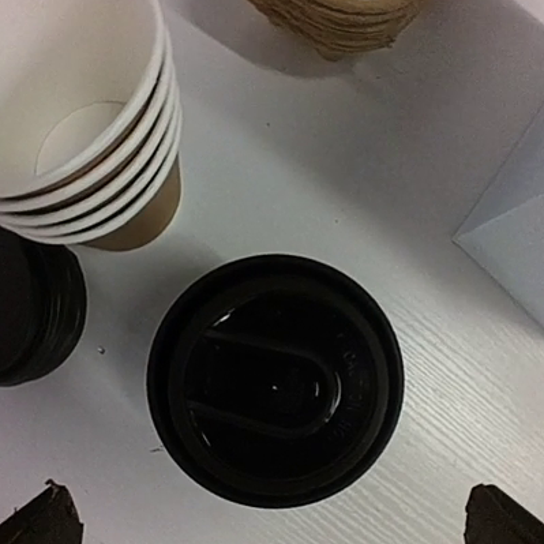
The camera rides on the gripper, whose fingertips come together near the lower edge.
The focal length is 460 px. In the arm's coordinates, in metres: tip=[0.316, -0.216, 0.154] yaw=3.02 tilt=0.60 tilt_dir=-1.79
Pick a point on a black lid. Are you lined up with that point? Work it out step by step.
Black lid: at (276, 382)
Going straight down, the gripper lands at: (265, 467)
Gap right in the image ≈ 0.004 m
Gap up in the image ≈ 0.028 m
Image right, in the arm's axes = (cos(yaw), sin(yaw)) = (cos(3.02), sin(3.02)) = (-0.993, 0.121)
Image up, in the arm's axes = (-sin(yaw), cos(yaw)) = (-0.121, -0.993)
Move = gap right * image right + gap up * image up = 0.004 * (-0.993, 0.121) + 0.028 * (-0.121, -0.993) = (-0.007, -0.027) m
Target = tip + move = (0.316, -0.216) + (-0.007, -0.027) = (0.309, -0.243) m
Length of the move = sqrt((-0.007)^2 + (-0.027)^2) = 0.028 m
Lined up (within 0.02 m)? 0.028 >= 0.02, so no
